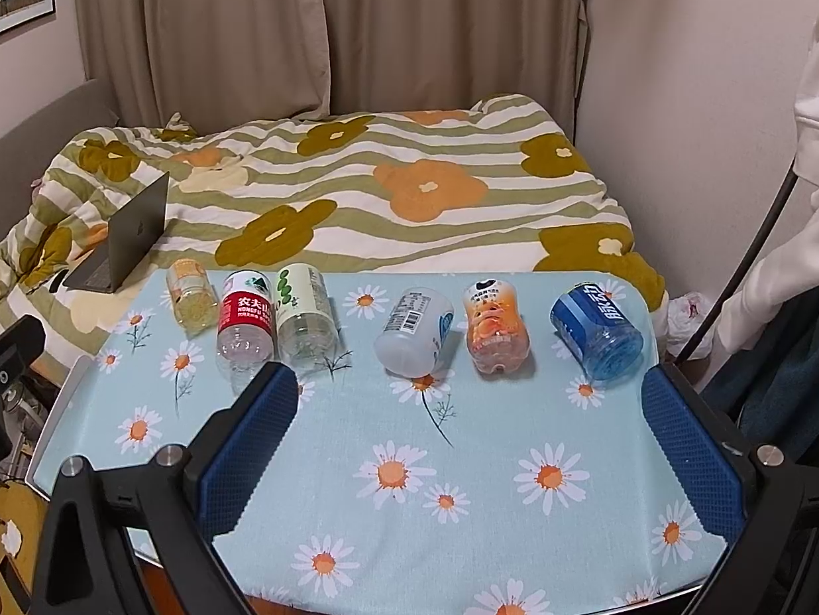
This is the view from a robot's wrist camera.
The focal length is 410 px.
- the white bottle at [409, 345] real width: 5.6cm
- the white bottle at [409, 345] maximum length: 9.1cm
